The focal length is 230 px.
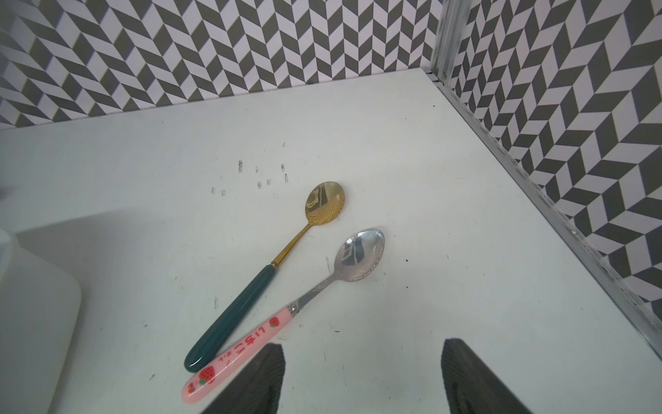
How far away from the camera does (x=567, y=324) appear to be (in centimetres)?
19.1

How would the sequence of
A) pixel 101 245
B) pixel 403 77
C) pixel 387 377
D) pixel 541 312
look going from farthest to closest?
1. pixel 403 77
2. pixel 101 245
3. pixel 541 312
4. pixel 387 377

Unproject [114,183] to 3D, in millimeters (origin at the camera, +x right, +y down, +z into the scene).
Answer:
(-285, -36, 287)

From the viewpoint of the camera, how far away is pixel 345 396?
0.533ft

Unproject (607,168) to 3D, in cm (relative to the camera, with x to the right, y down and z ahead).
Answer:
(28.2, -4.6, 24.6)

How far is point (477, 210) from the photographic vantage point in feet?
0.854

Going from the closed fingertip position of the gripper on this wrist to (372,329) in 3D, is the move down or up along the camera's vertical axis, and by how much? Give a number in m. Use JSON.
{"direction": "down", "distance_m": 0.037}

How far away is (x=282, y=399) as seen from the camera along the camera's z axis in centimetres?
16.5

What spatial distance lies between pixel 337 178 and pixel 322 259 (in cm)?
10.3

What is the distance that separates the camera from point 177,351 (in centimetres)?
18.4

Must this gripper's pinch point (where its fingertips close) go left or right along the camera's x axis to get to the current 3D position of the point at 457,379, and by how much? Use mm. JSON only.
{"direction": "right", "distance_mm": 33}

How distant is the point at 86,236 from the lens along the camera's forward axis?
0.797 ft

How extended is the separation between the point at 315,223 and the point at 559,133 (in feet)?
1.030

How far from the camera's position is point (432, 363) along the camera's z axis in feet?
0.582

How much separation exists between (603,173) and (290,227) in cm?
34.2

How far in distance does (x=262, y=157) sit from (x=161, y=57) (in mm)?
247

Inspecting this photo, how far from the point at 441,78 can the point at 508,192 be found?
27.6 cm

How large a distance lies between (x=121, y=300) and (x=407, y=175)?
31.5 cm

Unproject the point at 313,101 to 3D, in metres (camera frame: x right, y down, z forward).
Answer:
(-0.048, -0.174, 0.384)

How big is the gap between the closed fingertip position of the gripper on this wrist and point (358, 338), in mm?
102

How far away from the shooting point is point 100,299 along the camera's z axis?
0.208 metres

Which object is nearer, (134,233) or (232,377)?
(232,377)

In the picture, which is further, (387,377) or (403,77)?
(403,77)

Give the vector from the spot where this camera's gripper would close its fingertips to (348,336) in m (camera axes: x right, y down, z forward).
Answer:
(-0.001, 0.042, 0.093)

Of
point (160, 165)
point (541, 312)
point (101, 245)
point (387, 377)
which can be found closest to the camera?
point (387, 377)

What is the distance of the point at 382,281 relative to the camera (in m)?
0.212

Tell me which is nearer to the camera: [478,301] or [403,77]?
[478,301]
